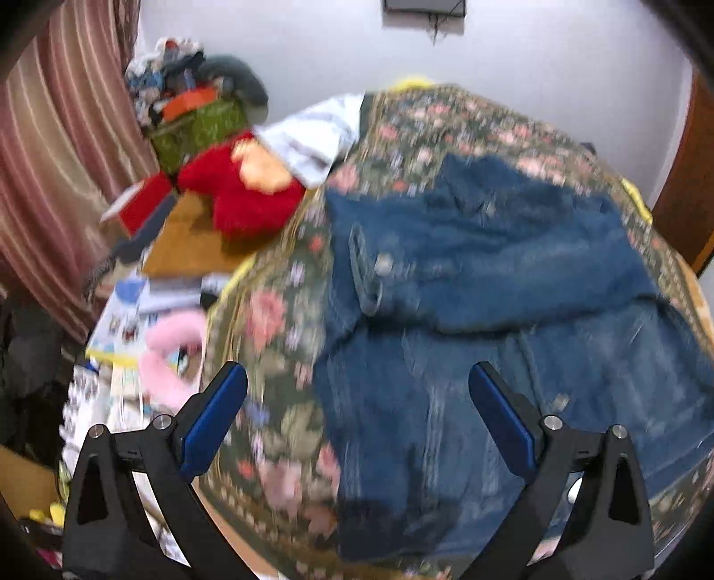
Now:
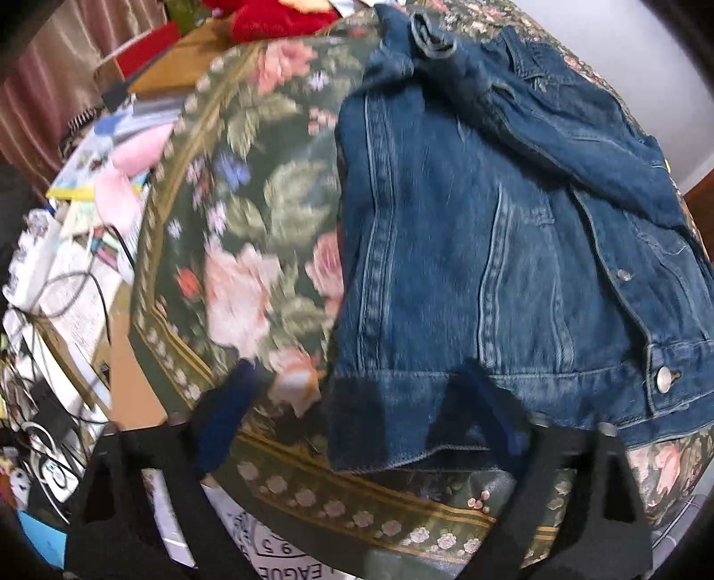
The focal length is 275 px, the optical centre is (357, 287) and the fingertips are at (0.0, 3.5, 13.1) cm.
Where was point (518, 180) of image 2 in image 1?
[460, 356]
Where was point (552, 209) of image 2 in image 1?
[500, 358]
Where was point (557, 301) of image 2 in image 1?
[490, 450]
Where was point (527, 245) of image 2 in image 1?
[459, 422]
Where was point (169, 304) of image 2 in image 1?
[233, 478]
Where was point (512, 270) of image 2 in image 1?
[448, 441]
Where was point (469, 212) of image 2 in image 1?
[408, 419]
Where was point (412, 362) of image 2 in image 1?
[379, 512]
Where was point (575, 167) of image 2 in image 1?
[514, 319]
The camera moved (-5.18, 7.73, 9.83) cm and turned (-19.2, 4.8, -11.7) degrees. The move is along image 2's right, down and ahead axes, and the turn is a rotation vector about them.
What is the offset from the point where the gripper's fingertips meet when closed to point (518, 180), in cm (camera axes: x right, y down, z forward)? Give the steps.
Match in image 1: (460, 356)
Lens distortion: too large to triangulate
Depth by eye ≈ 16.9 cm
Right of the camera ≈ 12.1 cm
Down from the camera ≈ -8.1 cm
Offset = (right, down, depth) − fingertips = (12.1, -8.1, 16.9) − (0.0, 3.5, 13.1) = (12.1, -11.6, 3.8) cm
Would closing now pinch that exact spot? no
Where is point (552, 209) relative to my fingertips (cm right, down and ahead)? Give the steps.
Match in image 1: (500, 358)
Lens distortion: too large to triangulate
Depth by eye ≈ 17.8 cm
Right of the camera ≈ 16.2 cm
Down from the camera ≈ -6.5 cm
Offset = (right, down, depth) − fingertips = (16.2, -6.5, 17.8) − (0.0, 3.5, 13.1) = (16.2, -10.0, 4.7) cm
Would closing now pinch that exact spot? no
